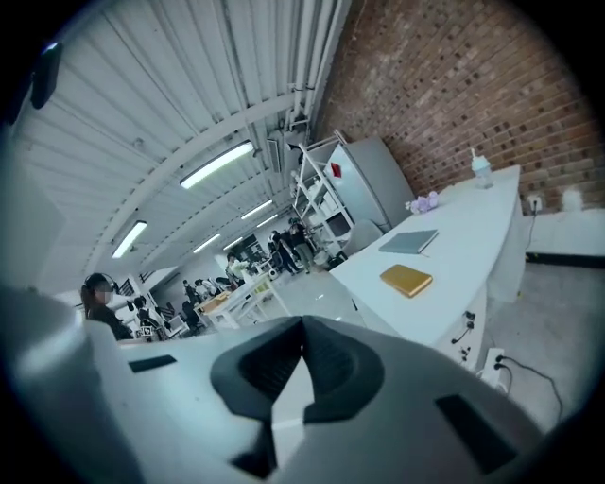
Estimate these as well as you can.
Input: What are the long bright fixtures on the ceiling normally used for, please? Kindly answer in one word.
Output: Lighting
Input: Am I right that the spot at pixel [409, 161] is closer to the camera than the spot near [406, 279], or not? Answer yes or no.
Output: No.
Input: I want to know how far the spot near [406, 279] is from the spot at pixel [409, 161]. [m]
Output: About 1.52 m.
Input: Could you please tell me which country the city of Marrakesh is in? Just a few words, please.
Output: It is in Morocco
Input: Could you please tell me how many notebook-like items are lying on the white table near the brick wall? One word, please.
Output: Two
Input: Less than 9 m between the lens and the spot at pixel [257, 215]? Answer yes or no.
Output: Yes.
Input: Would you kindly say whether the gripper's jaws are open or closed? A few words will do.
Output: Closed, tips together
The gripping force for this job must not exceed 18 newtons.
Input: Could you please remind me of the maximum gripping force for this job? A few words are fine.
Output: 18 newtons
